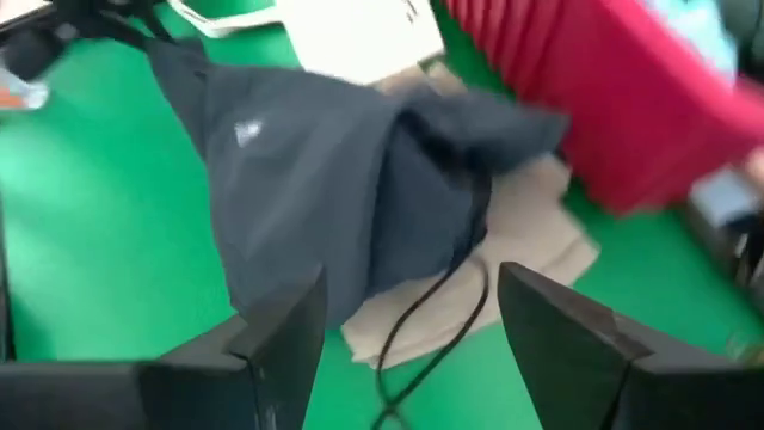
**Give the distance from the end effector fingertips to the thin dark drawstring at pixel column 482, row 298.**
Approximately 30.7 cm.

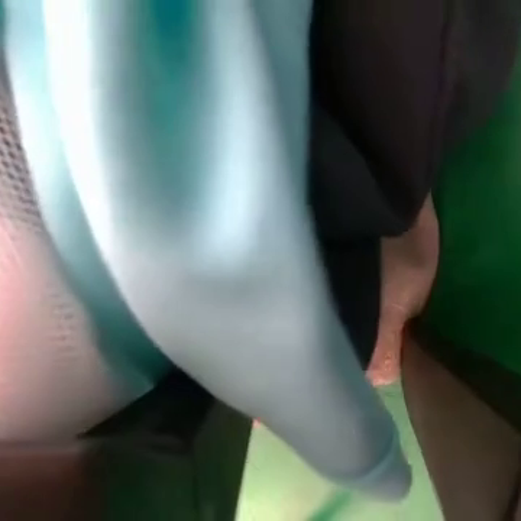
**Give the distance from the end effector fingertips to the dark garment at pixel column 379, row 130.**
Approximately 5.0 cm.

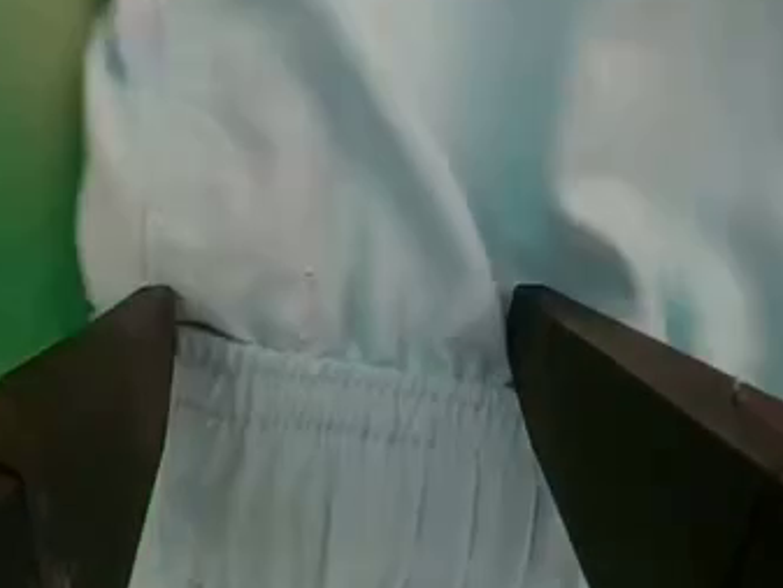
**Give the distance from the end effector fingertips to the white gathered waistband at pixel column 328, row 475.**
Approximately 2.2 cm.

